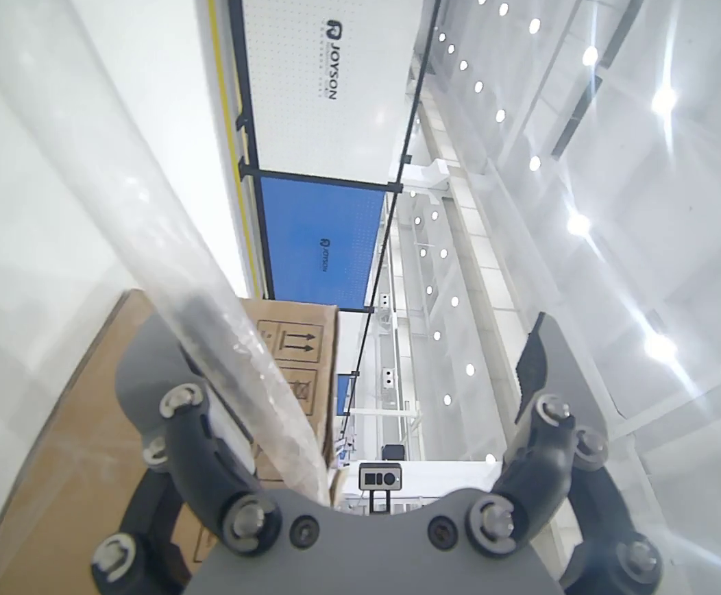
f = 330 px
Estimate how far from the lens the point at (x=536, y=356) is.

0.3 feet

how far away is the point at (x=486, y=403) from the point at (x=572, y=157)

14.0 feet

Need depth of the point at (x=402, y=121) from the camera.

7.0 feet

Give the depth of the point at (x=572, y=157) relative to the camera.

16.5 feet

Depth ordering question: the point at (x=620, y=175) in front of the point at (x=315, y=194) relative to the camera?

Nope

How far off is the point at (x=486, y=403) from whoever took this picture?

17.7 feet

